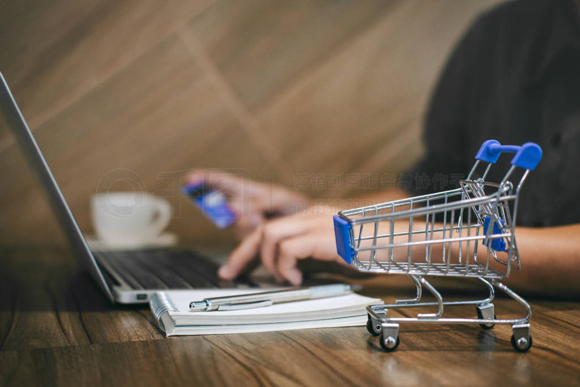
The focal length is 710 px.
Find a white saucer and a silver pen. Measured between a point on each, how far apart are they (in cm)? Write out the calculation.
White saucer: at (133, 244), depth ~ 88.0 cm
Silver pen: at (271, 297), depth ~ 55.8 cm
Difference across the image ~ 18.0 cm
Depth difference = 88.0 - 55.8 = 32.2 cm
Distance = sqrt(difference across the image**2 + depth difference**2) = sqrt(18.0**2 + 32.2**2) = 36.9 cm
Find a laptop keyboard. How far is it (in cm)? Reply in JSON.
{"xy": [165, 269], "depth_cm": 70.2}
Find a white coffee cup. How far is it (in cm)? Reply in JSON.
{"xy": [128, 217], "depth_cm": 86.3}
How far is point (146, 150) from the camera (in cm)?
99.1
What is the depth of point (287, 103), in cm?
101.1
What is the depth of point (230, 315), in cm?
52.4
